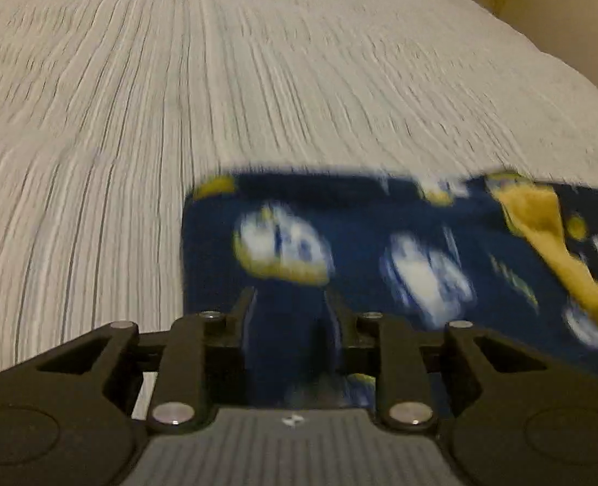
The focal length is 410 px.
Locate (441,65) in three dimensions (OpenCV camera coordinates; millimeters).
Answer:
(226, -273, 557)

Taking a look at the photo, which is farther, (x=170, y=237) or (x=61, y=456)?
(x=170, y=237)

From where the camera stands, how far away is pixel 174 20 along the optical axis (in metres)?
0.497

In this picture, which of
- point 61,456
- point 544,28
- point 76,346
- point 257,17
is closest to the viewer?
point 61,456

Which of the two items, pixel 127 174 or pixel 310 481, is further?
pixel 127 174

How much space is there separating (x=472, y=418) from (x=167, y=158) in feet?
0.949

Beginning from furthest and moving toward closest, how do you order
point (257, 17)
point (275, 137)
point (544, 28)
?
point (544, 28)
point (257, 17)
point (275, 137)

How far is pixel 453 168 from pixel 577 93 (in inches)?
22.22

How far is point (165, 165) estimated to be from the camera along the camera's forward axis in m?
0.291

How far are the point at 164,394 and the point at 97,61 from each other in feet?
1.459

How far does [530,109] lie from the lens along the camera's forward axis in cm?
52.1

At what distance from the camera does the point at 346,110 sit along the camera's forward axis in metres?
0.404

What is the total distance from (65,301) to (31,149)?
14.5 centimetres

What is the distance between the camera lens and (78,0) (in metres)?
0.508

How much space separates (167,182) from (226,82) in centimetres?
17.8

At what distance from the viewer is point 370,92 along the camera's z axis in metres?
0.441

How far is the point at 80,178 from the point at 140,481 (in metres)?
0.254

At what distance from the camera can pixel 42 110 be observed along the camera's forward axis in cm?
31.0

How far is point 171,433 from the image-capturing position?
58 millimetres

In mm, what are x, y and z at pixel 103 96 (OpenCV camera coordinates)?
(-195, -139, 343)

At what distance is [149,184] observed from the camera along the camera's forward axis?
26.9 centimetres

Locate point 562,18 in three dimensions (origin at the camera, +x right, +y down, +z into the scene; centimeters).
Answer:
(122.6, -97.9, 133.4)
